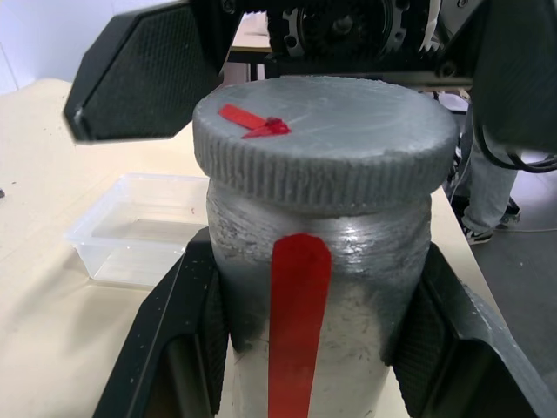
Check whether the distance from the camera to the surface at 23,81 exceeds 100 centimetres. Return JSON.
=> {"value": false}
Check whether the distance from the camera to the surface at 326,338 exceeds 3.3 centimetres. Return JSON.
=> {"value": true}
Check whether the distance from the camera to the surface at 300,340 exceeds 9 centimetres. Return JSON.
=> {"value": false}
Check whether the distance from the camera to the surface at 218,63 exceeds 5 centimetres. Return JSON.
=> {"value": true}
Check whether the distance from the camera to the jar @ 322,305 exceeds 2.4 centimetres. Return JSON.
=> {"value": true}
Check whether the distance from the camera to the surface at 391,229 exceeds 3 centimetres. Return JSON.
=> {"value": true}
